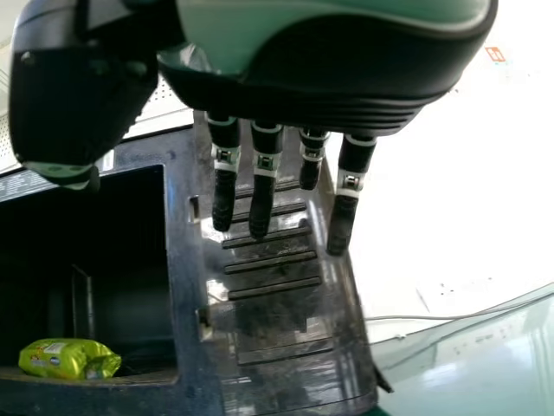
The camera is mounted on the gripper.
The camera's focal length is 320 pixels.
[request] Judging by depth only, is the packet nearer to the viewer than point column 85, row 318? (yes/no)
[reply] Yes.
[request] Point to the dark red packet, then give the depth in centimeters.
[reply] No dark red packet in view, so I can't say.
